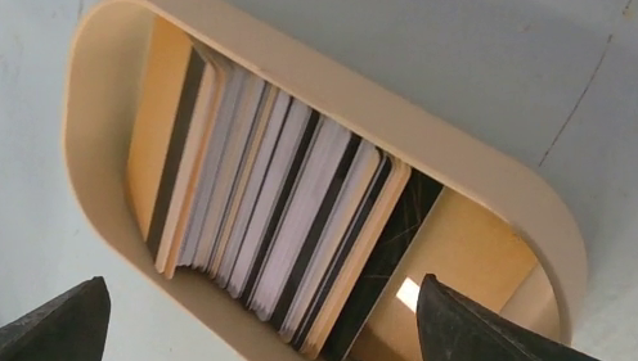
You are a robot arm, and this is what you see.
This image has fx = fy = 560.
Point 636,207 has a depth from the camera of 6.3 inches.
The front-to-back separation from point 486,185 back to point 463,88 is 1.3 inches.
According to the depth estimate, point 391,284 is 7.3 inches from the camera.
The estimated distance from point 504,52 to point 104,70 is 5.6 inches.
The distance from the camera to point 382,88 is 7.4 inches.
